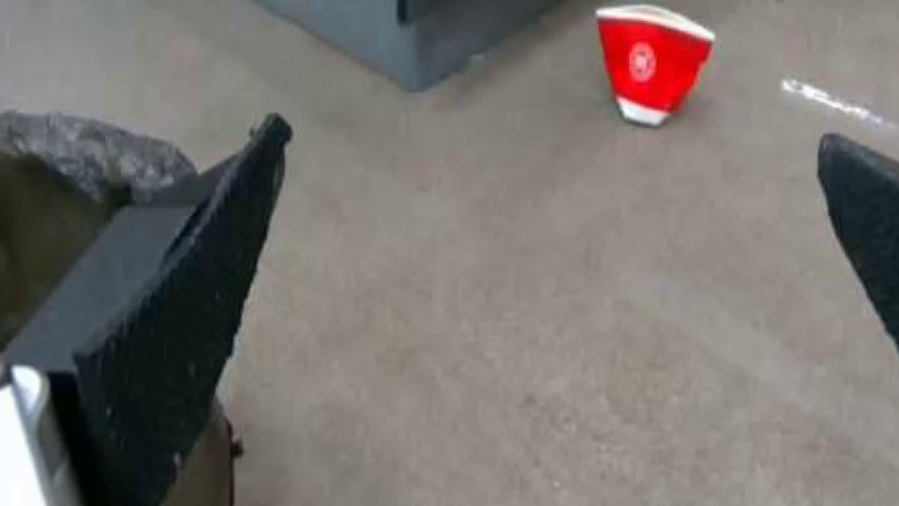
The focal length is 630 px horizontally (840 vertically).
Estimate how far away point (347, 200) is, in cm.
75.3
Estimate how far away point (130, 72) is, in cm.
98.1
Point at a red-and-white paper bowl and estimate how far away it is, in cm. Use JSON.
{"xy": [658, 50], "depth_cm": 80.3}
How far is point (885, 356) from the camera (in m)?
0.57
